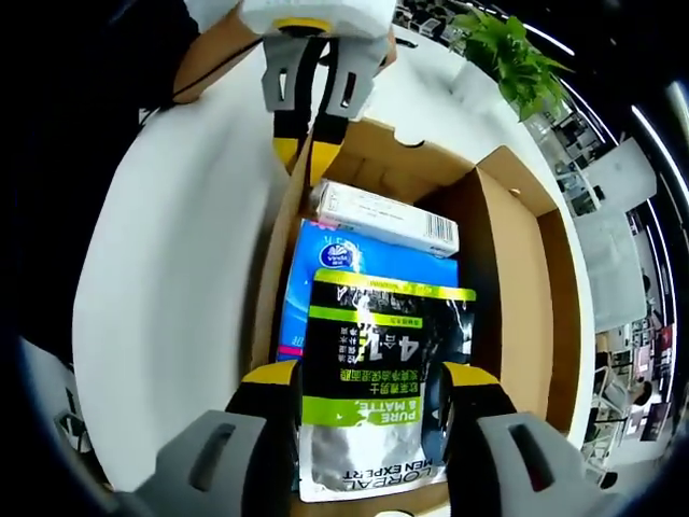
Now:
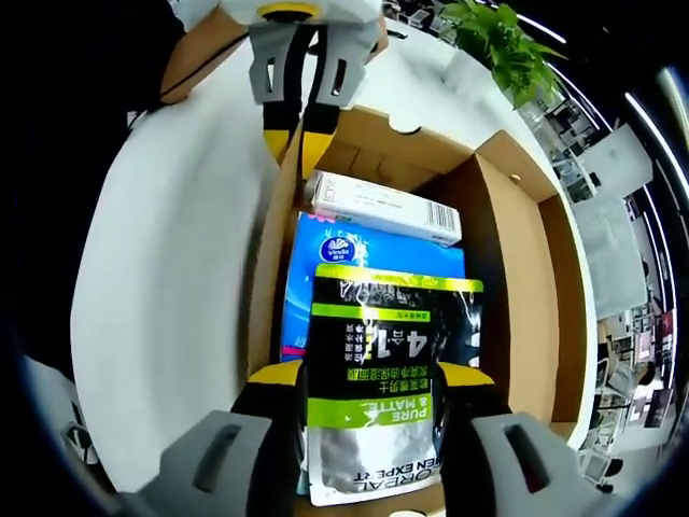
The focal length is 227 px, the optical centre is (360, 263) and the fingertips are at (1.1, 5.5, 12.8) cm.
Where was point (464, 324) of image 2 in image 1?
[456, 332]
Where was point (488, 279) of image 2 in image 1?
[481, 289]
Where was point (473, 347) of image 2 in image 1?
[464, 354]
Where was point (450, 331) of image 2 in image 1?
[442, 337]
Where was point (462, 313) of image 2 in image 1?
[454, 321]
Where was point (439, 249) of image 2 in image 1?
[435, 260]
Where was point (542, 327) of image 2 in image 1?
[535, 338]
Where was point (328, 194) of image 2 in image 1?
[333, 203]
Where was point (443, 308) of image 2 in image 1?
[435, 315]
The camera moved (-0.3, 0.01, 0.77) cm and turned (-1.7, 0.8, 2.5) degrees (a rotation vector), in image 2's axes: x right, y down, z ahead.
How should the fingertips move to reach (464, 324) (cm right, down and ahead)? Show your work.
Match in image 1: (456, 332)
Lens distortion: small
With the camera's turn undone = (456, 332) rotated by (1.7, -0.8, -2.5) degrees = (454, 320)
Parallax in x = 454 - 464 = -10 px
Pixels from centre = 454 - 360 = 94 px
Depth = (focal length · move right - pixels from centre · move ahead) / parallax = (227 · (-0.3) - 94 · 0.77) / (-10) = (-68.1 - 72.38) / (-10) = -140.48 / (-10) = 14.0 cm
Right of the camera ≈ 7.1 cm
Down from the camera ≈ 4.2 cm
From the fingertips = (right, down, depth) - fingertips = (7.1, 4.2, 14.0) - (1.1, 5.5, 12.8) = (6.0, -1.3, 1.2) cm
Between the fingers? no
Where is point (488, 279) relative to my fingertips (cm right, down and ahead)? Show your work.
Match in image 1: (481, 289)
Lens distortion: large, but it has little effect on this depth
With the camera's turn undone = (481, 289) rotated by (1.7, -0.8, -2.5) degrees = (478, 277)
Parallax in x = 478 - 488 = -10 px
Pixels from centre = 478 - 360 = 118 px
Depth = (focal length · move right - pixels from centre · move ahead) / parallax = (227 · (-0.3) - 118 · 0.77) / (-10) = (-68.1 - 90.86) / (-10) = -158.96 / (-10) = 15.9 cm
Right of the camera ≈ 10.1 cm
Down from the camera ≈ 1.3 cm
From the fingertips = (right, down, depth) - fingertips = (10.1, 1.3, 15.9) - (1.1, 5.5, 12.8) = (9.0, -4.2, 3.1) cm
Between the fingers? no
